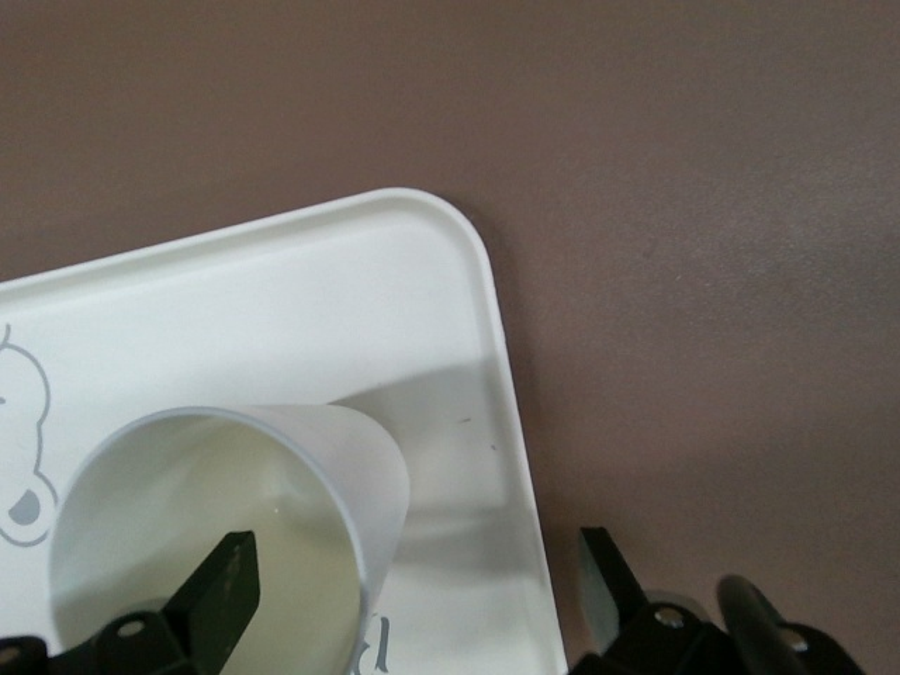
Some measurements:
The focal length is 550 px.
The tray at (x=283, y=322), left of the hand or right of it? Left
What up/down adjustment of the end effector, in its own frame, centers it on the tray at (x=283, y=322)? 6.1 centimetres up
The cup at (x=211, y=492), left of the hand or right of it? Left
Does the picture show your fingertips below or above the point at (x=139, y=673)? Above
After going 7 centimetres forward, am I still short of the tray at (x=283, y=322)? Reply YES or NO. NO
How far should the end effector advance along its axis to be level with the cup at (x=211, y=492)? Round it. Around 1 centimetre
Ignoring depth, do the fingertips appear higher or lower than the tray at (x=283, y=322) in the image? Lower
